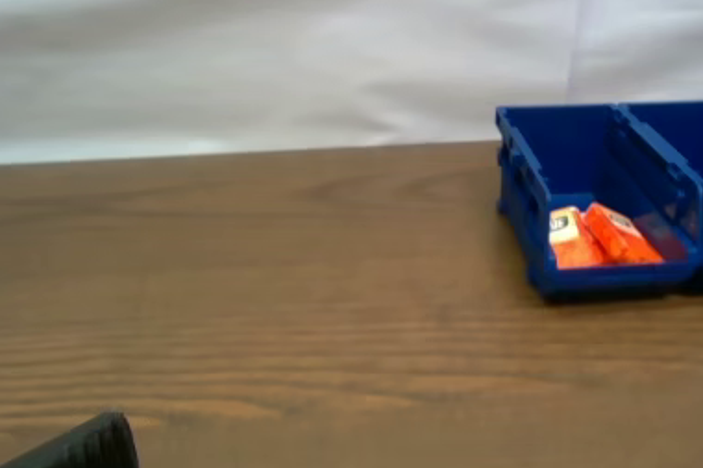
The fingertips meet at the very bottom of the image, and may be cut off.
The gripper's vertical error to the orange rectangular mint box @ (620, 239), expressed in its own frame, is 10.2 cm down.
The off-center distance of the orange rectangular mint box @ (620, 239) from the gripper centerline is 11.6 cm to the right.
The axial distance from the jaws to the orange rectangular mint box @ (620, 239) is 28.3 cm.
